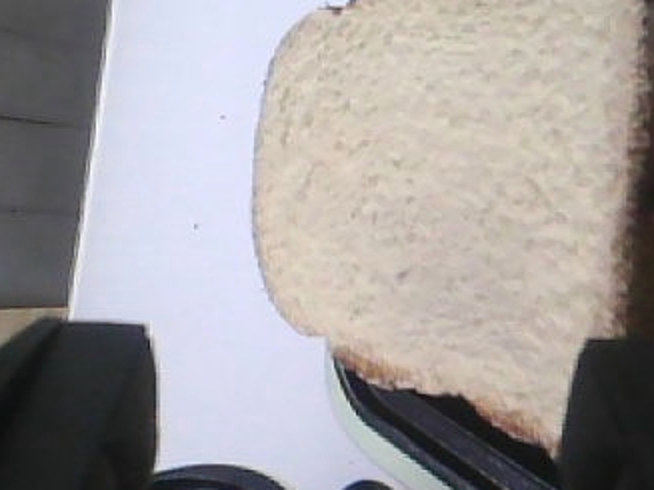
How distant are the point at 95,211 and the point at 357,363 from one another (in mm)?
378

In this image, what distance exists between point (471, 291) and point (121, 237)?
1.226 feet

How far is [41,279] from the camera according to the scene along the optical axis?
1.286 m

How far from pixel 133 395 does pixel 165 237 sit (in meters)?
0.425

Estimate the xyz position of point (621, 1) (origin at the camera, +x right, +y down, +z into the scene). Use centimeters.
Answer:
(5.8, -4.8, 18.8)

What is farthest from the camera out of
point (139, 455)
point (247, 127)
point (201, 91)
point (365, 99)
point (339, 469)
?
point (201, 91)

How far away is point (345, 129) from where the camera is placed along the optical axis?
261 millimetres

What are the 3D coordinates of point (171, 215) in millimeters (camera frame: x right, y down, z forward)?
(-82, -16, 520)

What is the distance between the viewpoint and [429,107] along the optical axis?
0.235m

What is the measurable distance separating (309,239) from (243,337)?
185 mm

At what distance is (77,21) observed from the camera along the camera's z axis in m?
1.222

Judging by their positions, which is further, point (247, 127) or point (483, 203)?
point (247, 127)

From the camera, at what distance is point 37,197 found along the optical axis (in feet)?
4.351

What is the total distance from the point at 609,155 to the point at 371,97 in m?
0.077

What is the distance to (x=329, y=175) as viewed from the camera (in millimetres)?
269

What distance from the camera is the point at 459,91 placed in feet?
0.739

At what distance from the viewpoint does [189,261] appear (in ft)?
1.643

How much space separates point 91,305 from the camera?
60.2 cm

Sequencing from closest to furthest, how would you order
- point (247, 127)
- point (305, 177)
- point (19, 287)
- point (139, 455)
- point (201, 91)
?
point (139, 455), point (305, 177), point (247, 127), point (201, 91), point (19, 287)

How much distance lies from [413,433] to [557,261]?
0.258 ft

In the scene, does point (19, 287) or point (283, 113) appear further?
point (19, 287)

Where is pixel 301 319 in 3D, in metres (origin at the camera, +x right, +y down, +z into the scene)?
(-0.007, 0.021, 0.282)
